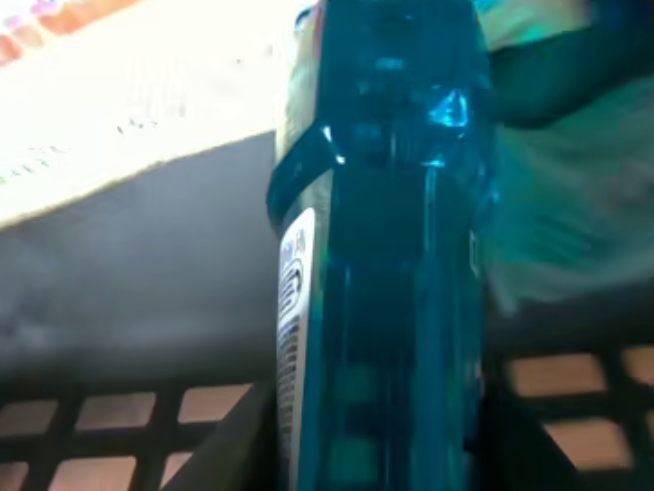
Seen from my wrist camera, is the bottle at (382, 177) above or below my line, and how far, in centimetres? Roughly is fine.
Answer: Approximately 4cm up.
